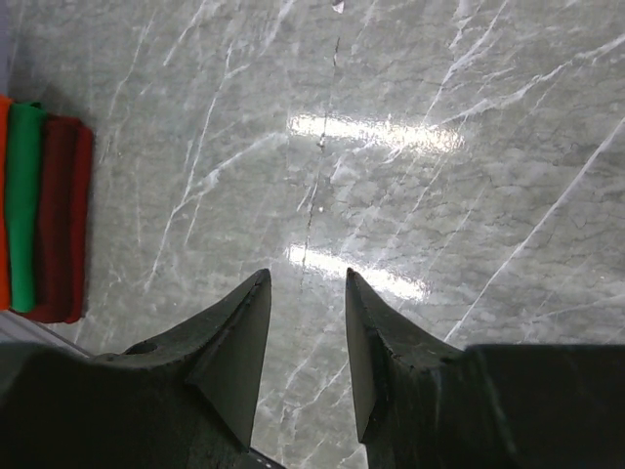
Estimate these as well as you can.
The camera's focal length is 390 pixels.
Input: Please tell me the depth of the spot at 301,57 as seen from the camera.
A. 655 mm B. 154 mm C. 318 mm
Output: C
Input: what depth is the spot at 160,297 at
A. 259 mm B. 427 mm
Output: B
Input: What's the camera depth reading for the spot at 605,194?
A. 233 mm B. 108 mm
Output: A
Input: Is it more than 140 mm from the camera to the spot at 285,326?
A. Yes B. No
Output: A
